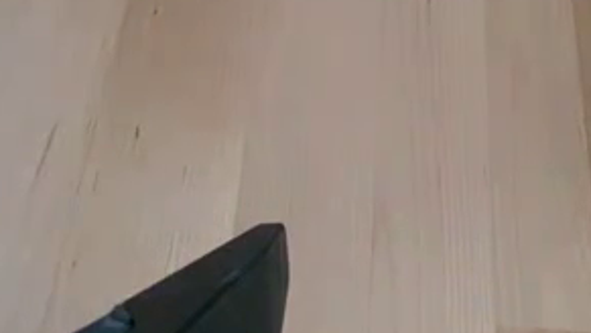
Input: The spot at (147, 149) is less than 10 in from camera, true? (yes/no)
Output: yes
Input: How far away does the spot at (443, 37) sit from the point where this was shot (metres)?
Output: 0.267 m
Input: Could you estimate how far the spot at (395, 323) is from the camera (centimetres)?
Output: 21.6 cm
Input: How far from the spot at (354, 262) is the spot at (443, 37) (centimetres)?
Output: 10.5 cm
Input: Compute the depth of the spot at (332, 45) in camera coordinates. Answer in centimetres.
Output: 25.2 cm
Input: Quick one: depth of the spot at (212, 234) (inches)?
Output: 8.5 in
